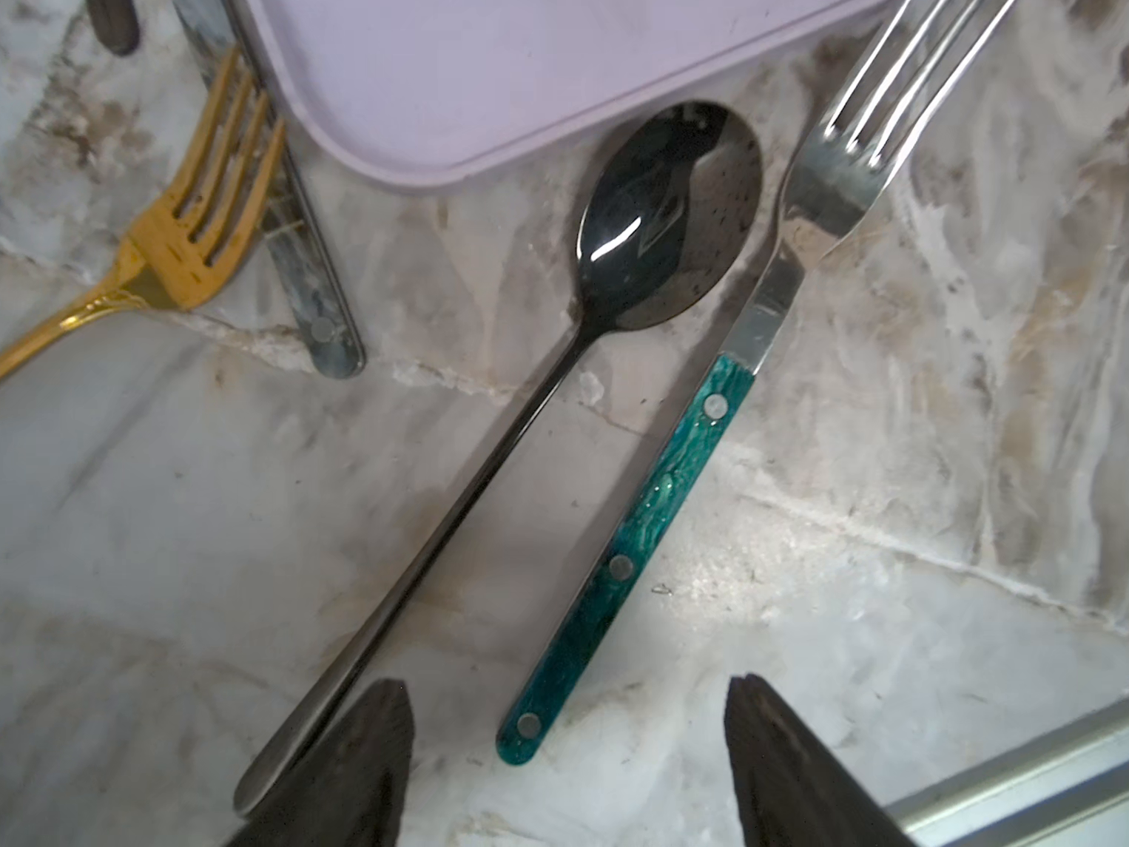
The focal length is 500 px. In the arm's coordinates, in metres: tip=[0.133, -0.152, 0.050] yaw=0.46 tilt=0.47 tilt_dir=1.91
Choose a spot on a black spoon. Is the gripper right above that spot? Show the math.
Black spoon: pixel (672, 213)
Spot straight below the gripper: (564, 625)
Gap right in the image ≈ 0.026 m
Gap up in the image ≈ 0.100 m
Image right, in the arm's axes = (cos(yaw), sin(yaw)) = (cos(0.46), sin(0.46)) = (0.896, 0.444)
Image up, in the arm's axes = (-sin(yaw), cos(yaw)) = (-0.444, 0.896)
Move = gap right × image right + gap up × image up = 0.026 × (0.896, 0.444) + 0.100 × (-0.444, 0.896) = (-0.021, 0.101) m
Target = tip + move = (0.133, -0.152) + (-0.021, 0.101) = (0.112, -0.051) m
Length of the move = √((-0.021)² + 0.101²) = 0.103 m
Lined up (within 0.02 m)? 0.103 ≥ 0.02, so no
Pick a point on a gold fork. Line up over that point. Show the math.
Gold fork: pixel (177, 245)
Spot straight below the gripper: (564, 625)
Gap right in the image ≈ -0.100 m
Gap up in the image ≈ 0.093 m
Image right, in the arm's axes = (cos(yaw), sin(yaw)) = (cos(0.46), sin(0.46)) = (0.896, 0.444)
Image up, in the arm's axes = (-sin(yaw), cos(yaw)) = (-0.444, 0.896)
Move = gap right × image right + gap up × image up = -0.100 × (0.896, 0.444) + 0.093 × (-0.444, 0.896) = (-0.131, 0.039) m
Target = tip + move = (0.133, -0.152) + (-0.131, 0.039) = (0.002, -0.113) m
Length of the move = √((-0.131)² + 0.039²) = 0.137 m
Lined up before moving (within 0.02 m)? 0.137 ≥ 0.02, so no
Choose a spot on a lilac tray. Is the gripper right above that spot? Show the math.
Lilac tray: pixel (524, 45)
Spot straight below the gripper: (564, 625)
Gap right in the image ≈ -0.011 m
Gap up in the image ≈ 0.145 m
Image right, in the arm's axes = (cos(yaw), sin(yaw)) = (cos(0.46), sin(0.46)) = (0.896, 0.444)
Image up, in the arm's axes = (-sin(yaw), cos(yaw)) = (-0.444, 0.896)
Move = gap right × image right + gap up × image up = -0.011 × (0.896, 0.444) + 0.145 × (-0.444, 0.896) = (-0.074, 0.125) m
Target = tip + move = (0.133, -0.152) + (-0.074, 0.125) = (0.059, -0.027) m
Length of the move = √((-0.074)² + 0.125²) = 0.145 m
Lined up (within 0.02 m)? 0.145 ≥ 0.02, so no
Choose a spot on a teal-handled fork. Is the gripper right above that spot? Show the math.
Teal-handled fork: pixel (763, 322)
Spot straight below the gripper: (564, 625)
Gap right in the image ≈ 0.053 m
Gap up in the image ≈ 0.076 m
Image right, in the arm's axes = (cos(yaw), sin(yaw)) = (cos(0.46), sin(0.46)) = (0.896, 0.444)
Image up, in the arm's axes = (-sin(yaw), cos(yaw)) = (-0.444, 0.896)
Move = gap right × image right + gap up × image up = 0.053 × (0.896, 0.444) + 0.076 × (-0.444, 0.896) = (0.014, 0.092) m
Target = tip + move = (0.133, -0.152) + (0.014, 0.092) = (0.147, -0.060) m
Length of the move = √(0.014² + 0.092²) = 0.093 m
Lined up (within 0.02 m)? 0.093 ≥ 0.02, so no
